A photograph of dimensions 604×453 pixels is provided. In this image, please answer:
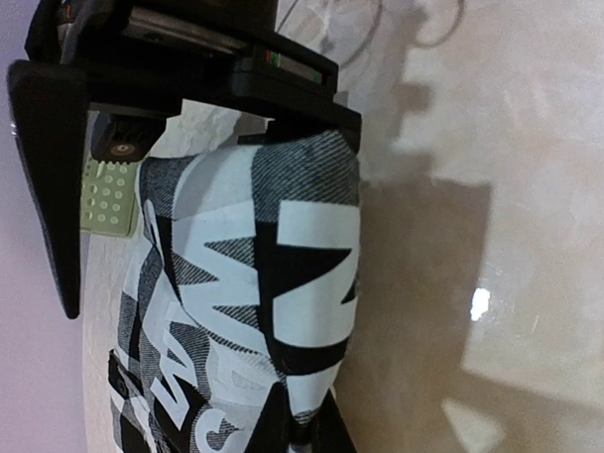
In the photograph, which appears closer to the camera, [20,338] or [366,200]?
[366,200]

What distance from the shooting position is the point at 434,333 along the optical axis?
0.113m

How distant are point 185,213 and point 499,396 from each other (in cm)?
12.0

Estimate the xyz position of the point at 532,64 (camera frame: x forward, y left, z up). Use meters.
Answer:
(0.097, -0.087, 0.061)

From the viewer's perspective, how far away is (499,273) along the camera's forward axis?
101 mm

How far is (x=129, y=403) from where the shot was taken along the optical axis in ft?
0.589

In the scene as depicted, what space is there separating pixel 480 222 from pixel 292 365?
0.264ft

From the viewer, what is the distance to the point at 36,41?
25.6 cm

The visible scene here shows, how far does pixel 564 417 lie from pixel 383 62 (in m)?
0.165

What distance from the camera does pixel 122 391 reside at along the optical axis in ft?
0.613

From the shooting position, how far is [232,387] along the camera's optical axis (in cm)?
10.4

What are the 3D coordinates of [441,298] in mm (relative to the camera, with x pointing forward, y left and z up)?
(114, -51, -26)

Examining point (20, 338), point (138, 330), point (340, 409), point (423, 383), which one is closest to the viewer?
point (423, 383)

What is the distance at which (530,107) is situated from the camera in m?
0.098

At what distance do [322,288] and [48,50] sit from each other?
41.3 centimetres

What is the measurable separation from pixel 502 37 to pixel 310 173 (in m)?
0.108

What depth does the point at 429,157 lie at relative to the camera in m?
0.126

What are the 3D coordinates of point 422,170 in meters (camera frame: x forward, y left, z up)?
(0.127, -0.048, 0.022)

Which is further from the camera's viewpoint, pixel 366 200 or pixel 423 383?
pixel 366 200

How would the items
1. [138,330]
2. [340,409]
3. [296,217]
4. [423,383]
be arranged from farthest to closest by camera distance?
[138,330] > [340,409] > [423,383] > [296,217]

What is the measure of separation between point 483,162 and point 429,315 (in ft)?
0.196

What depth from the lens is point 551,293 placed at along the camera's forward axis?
0.285ft

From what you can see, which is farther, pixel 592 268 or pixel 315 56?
pixel 315 56
